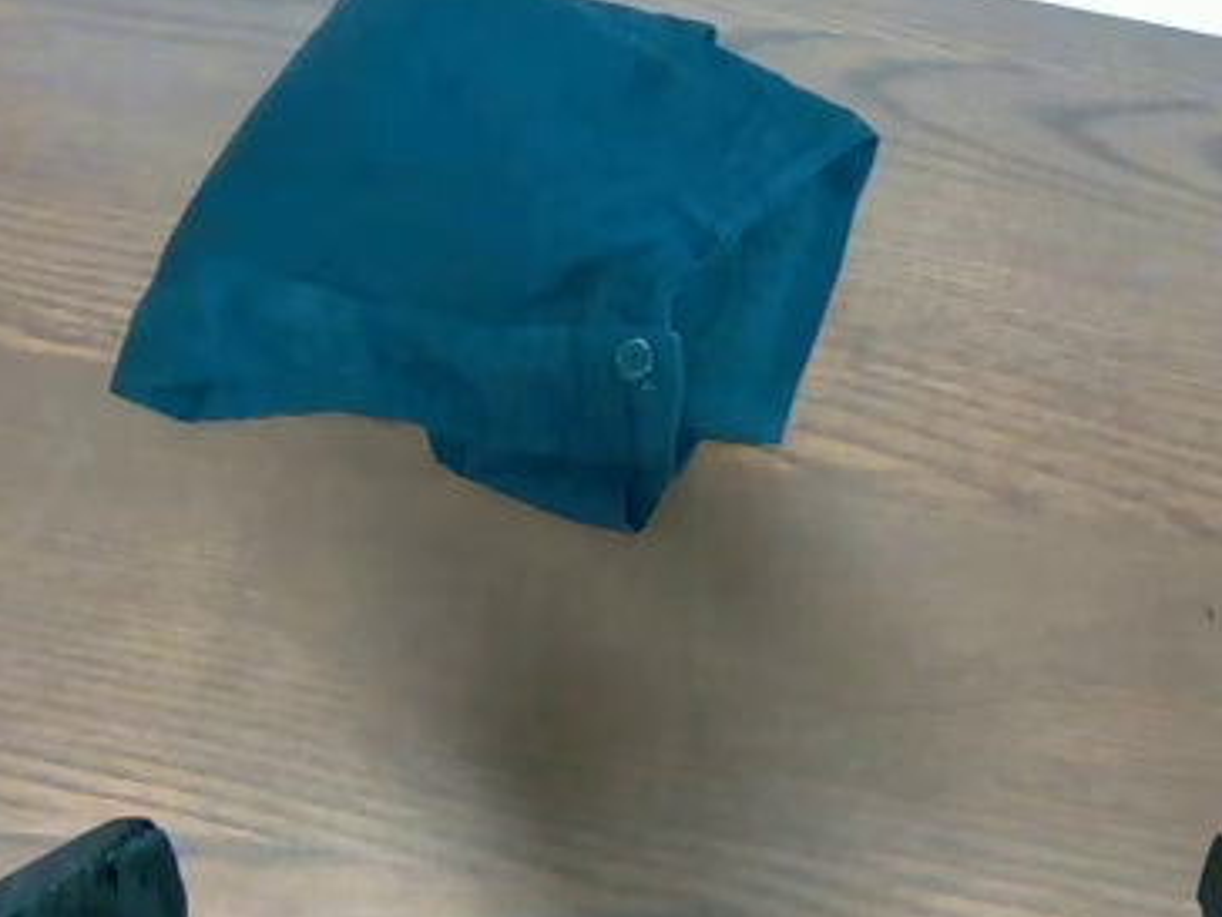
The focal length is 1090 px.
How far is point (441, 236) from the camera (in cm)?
46.3
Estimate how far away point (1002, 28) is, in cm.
62.7
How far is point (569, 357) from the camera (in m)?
0.424
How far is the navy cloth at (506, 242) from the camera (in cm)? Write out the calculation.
Actual size ≈ 26.3 cm
Edge pixels: (225, 149), (811, 344)
Apparent size = √((811 - 225)² + (344 - 149)²) = 618 px
Distance from the camera = focal length · actual size / apparent size = 1090 · 26.3 / 618 = 46.4 cm
